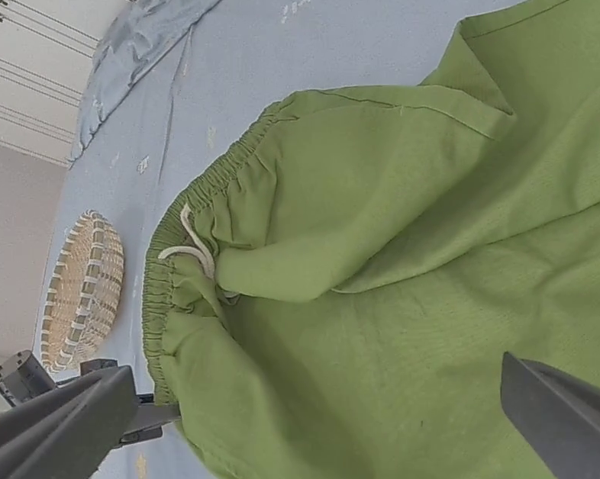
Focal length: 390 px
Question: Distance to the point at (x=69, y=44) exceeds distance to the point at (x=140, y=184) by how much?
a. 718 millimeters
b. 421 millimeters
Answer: a

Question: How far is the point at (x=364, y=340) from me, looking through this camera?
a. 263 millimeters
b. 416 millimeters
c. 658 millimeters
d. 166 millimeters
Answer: a

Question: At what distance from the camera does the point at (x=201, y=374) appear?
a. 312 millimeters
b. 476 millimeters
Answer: a

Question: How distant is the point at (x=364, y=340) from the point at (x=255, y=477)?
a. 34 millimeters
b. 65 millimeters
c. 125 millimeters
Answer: c

